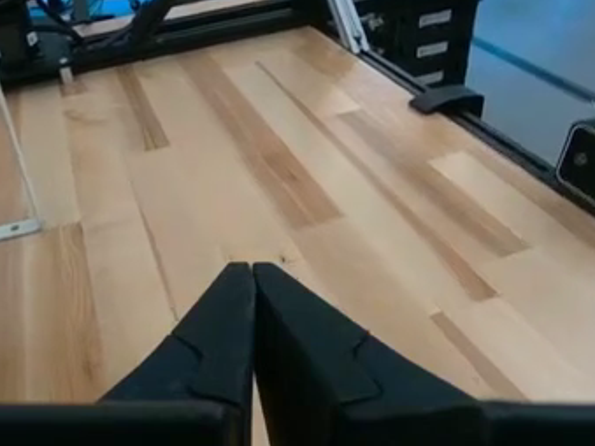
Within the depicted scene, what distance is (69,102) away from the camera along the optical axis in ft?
2.050

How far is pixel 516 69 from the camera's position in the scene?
9.504 feet

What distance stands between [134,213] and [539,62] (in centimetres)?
292.4

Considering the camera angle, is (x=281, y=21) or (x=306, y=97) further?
(x=281, y=21)

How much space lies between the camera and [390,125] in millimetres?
543

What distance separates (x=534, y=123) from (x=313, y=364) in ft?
8.534

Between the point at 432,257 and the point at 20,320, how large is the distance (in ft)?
0.897

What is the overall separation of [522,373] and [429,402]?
282mm

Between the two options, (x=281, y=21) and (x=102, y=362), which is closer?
(x=102, y=362)

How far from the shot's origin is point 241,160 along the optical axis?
50.5cm

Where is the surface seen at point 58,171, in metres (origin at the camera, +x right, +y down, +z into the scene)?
(-0.223, -0.048, 0.502)

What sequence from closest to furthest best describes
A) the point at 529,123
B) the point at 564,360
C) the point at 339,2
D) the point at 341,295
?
the point at 564,360 < the point at 341,295 < the point at 339,2 < the point at 529,123

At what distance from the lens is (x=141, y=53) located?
27.78 inches

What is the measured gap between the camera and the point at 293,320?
0.081m

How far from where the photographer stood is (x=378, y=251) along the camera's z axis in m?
0.398

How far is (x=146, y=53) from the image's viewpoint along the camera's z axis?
709 millimetres

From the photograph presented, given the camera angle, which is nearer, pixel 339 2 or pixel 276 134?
pixel 276 134

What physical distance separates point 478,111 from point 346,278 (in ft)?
0.889

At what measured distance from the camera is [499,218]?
16.64 inches

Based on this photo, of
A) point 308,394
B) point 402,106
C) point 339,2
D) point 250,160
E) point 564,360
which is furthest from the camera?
point 339,2

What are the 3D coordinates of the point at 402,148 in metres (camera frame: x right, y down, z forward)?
(0.088, -0.065, 0.509)

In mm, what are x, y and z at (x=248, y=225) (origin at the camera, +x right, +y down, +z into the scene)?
(-38, 2, 427)

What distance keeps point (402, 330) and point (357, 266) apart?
0.060 metres
